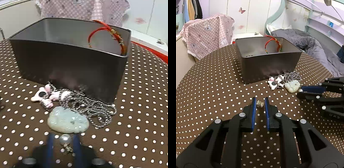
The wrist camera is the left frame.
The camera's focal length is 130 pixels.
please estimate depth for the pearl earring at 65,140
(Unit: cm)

11.3 centimetres

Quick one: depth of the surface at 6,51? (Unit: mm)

248 millimetres

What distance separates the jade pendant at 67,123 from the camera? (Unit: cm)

12.7 centimetres

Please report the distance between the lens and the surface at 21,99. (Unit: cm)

15.5 centimetres

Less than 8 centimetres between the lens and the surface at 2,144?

No

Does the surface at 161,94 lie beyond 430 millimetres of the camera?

No

